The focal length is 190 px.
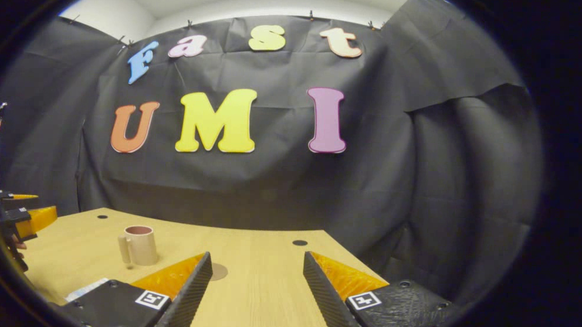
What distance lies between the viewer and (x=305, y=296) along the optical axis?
0.299 meters

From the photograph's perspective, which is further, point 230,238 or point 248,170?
point 248,170

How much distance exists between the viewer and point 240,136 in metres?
0.733

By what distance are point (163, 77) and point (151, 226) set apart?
2.881ft

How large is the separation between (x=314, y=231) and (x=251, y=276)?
0.409m

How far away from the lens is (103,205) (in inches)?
24.30

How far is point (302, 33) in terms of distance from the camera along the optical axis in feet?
2.722

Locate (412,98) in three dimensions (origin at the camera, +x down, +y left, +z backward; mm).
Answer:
(-356, -607, -716)

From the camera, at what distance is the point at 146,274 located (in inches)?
10.34

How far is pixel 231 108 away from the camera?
746 mm

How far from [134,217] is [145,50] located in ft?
4.216

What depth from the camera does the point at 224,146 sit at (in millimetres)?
725

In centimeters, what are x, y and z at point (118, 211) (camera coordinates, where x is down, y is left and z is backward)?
(27.5, 86.1, -61.9)

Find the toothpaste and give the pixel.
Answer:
[86, 289]

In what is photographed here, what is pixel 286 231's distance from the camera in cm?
72.2

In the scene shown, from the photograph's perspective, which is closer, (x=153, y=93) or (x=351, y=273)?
(x=351, y=273)

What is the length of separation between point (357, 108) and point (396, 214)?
560mm

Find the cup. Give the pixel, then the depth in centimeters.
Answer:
[139,245], 28.6 centimeters

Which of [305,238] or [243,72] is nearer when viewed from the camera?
[305,238]
